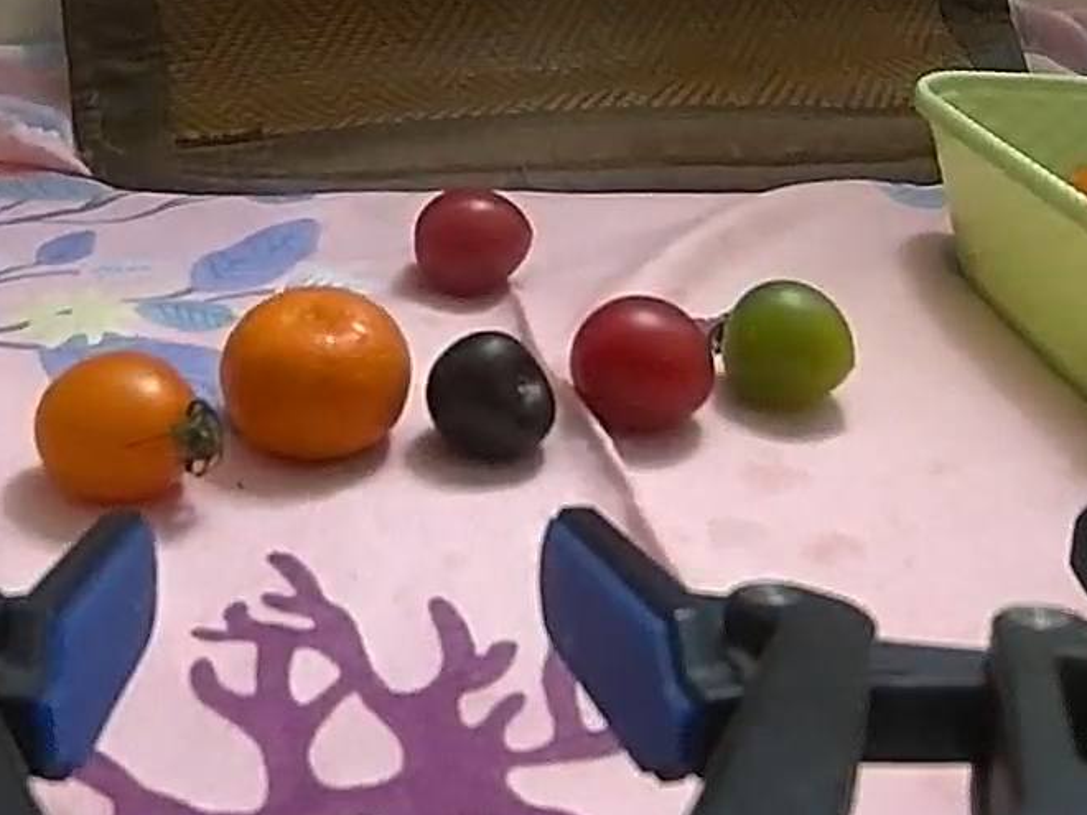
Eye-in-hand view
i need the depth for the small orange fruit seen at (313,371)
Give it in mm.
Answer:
I'd say 242mm.
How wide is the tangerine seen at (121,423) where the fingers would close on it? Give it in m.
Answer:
Approximately 0.033m.
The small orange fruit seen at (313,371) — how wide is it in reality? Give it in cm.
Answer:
About 3.8cm.
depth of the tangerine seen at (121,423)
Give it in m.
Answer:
I'd estimate 0.226m.
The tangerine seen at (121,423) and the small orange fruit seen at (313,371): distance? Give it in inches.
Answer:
Just about 1.6in.
